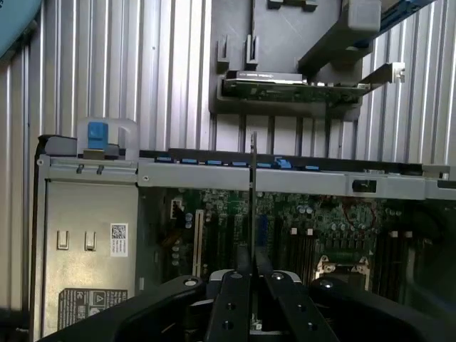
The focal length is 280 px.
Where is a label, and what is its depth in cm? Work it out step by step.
Pixel: (119, 229)
Edge pixels: (119, 223), (119, 256)
Span in pixels = 256 − 223 = 33 px
Actual span ≈ 2.5 cm
Depth = focal length × actual span ÷ span in pixels = 280 × 2.5 ÷ 33 = 21.2 cm
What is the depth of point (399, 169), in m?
0.376
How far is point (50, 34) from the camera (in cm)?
35.3
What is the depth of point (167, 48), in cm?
36.5
